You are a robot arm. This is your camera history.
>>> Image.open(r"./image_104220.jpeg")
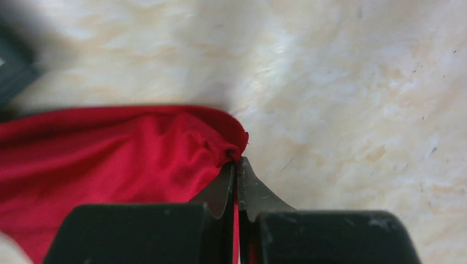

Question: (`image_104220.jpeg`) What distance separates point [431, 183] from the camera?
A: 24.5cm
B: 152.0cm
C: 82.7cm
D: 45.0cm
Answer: A

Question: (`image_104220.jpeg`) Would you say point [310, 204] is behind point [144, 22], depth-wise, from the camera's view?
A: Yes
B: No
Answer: A

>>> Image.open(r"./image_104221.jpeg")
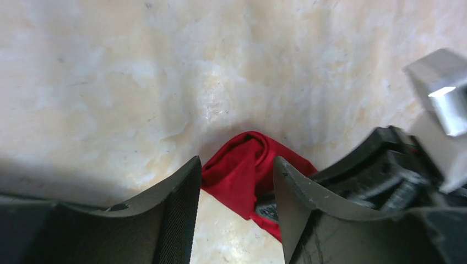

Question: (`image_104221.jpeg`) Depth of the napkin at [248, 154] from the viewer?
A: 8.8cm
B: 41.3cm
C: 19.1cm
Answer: C

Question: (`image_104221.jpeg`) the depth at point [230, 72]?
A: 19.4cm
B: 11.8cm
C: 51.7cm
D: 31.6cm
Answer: A

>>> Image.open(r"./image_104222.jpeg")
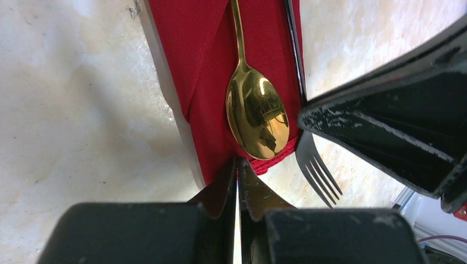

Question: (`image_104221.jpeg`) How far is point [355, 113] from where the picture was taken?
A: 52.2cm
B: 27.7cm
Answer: B

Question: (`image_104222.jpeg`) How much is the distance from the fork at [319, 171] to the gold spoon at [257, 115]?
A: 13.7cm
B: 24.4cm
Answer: A

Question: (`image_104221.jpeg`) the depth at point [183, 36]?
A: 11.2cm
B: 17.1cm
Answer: B

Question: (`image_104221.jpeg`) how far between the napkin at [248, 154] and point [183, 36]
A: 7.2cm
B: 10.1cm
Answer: B

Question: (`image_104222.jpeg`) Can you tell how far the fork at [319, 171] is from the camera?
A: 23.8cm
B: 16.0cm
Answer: A

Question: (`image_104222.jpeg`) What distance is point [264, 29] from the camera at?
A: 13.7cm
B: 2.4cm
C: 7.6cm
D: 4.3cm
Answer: A

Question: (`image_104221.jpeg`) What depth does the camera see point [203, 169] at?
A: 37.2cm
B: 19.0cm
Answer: B

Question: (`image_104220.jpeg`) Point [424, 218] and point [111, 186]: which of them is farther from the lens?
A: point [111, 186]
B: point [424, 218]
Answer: B

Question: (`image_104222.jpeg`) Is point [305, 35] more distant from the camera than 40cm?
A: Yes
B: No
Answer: B

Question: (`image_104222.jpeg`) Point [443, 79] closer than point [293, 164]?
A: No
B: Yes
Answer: B

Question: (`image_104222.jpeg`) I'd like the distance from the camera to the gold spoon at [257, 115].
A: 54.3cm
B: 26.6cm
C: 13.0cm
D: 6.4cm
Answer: C

